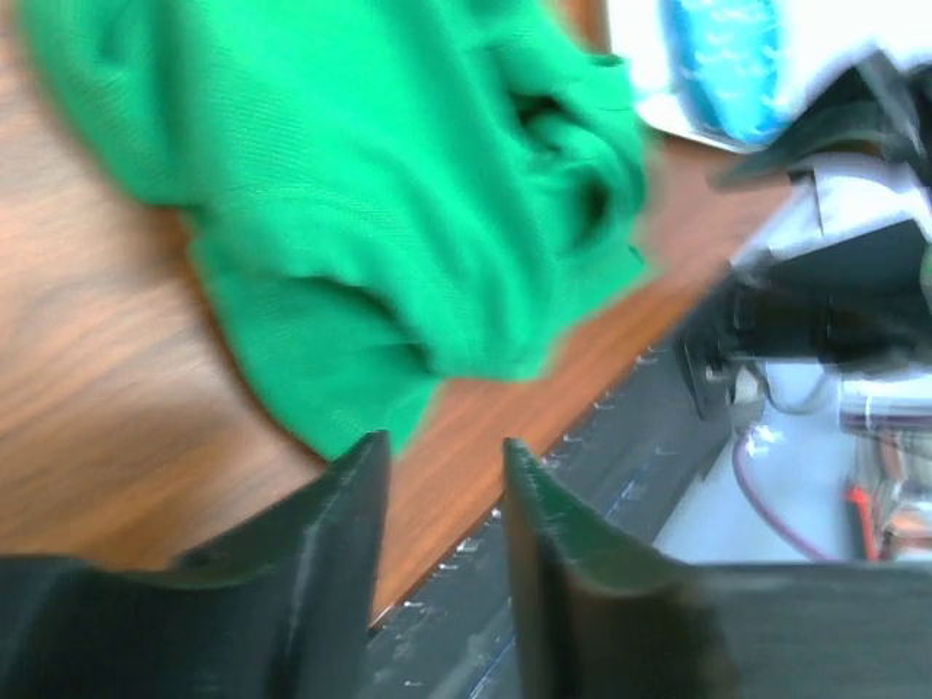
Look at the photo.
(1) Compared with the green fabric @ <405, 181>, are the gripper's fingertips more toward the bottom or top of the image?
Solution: Bottom.
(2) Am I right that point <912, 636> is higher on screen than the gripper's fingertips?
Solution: No.
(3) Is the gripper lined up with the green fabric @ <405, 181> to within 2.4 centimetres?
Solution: No.
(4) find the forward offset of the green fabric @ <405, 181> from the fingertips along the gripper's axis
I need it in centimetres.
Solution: 7.3 centimetres.
